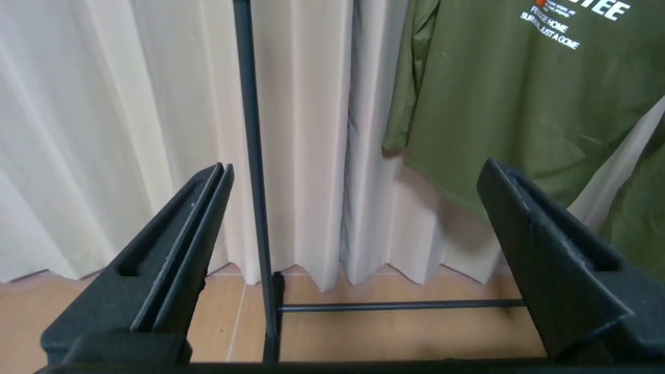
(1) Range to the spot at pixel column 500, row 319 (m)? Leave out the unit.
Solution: 0.888
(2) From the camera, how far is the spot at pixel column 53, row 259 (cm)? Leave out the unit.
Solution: 92.8
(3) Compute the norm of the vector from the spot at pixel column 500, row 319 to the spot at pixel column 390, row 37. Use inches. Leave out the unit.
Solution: 30.1
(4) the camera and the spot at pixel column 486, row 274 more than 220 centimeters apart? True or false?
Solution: False.
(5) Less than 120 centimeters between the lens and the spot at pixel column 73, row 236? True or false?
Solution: True.
